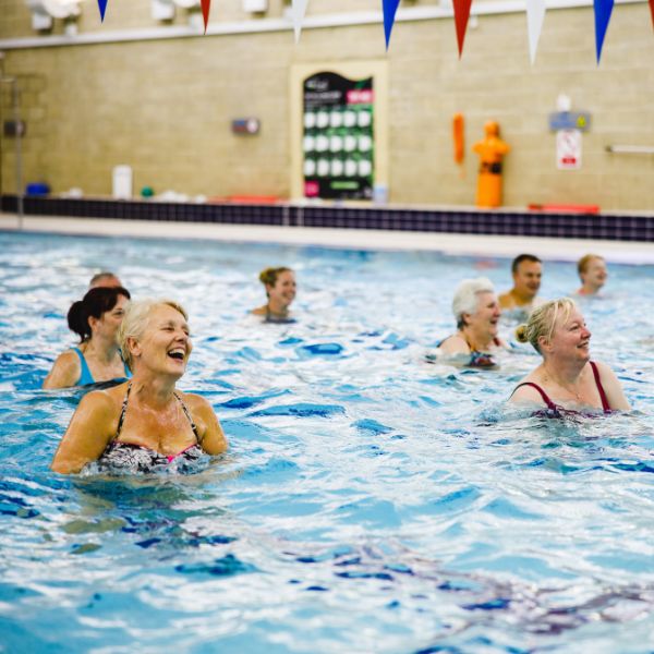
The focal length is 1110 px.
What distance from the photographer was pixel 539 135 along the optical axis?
15422mm

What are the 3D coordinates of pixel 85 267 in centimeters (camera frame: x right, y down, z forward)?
(-286, -70, 1318)

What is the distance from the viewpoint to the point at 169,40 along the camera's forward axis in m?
18.6

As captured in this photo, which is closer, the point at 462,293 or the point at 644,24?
the point at 462,293

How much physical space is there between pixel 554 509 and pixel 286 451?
55.6 inches

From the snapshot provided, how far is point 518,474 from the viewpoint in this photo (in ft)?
15.9

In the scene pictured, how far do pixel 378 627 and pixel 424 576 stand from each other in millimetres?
402

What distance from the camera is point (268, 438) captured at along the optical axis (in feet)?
18.3

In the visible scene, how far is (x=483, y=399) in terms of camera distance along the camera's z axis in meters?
6.40

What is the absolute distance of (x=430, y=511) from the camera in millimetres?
4449

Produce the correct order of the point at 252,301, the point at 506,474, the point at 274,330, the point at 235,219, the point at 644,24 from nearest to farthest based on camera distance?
the point at 506,474 → the point at 274,330 → the point at 252,301 → the point at 644,24 → the point at 235,219

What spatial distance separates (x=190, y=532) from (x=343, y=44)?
45.6 ft

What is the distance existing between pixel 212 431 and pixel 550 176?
11.6 m

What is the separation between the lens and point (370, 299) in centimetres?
1074

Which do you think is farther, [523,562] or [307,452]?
[307,452]

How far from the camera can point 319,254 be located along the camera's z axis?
46.4ft

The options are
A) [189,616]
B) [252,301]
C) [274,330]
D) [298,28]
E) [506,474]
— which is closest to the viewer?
[189,616]

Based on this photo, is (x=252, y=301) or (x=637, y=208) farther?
(x=637, y=208)

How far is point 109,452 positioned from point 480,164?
12.2 m

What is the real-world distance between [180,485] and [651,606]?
6.07ft

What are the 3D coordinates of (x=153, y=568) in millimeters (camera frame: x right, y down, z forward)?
(-588, 817, 3768)

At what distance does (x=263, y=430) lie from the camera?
576 cm

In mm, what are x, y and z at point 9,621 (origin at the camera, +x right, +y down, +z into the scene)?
(-974, 904, 3412)
